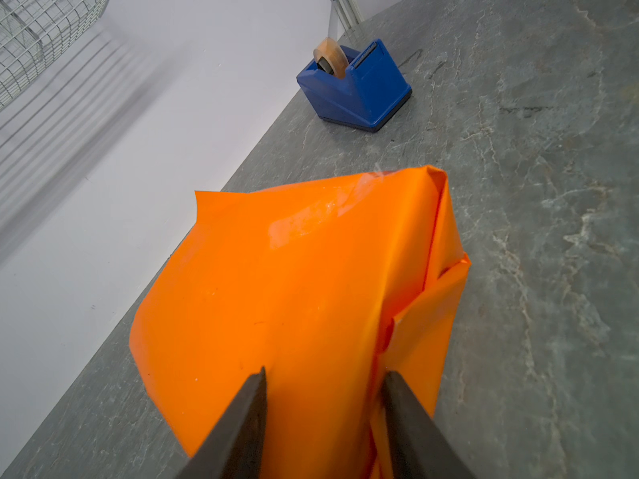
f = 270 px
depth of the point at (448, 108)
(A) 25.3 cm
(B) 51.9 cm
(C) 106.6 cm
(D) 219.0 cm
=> A
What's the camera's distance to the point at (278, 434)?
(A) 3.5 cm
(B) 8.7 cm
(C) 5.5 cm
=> B
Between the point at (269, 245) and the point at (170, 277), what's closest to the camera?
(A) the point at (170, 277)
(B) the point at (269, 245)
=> B
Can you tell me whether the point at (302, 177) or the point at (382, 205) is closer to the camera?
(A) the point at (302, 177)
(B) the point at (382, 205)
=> B
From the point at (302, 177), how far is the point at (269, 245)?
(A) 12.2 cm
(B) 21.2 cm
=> B
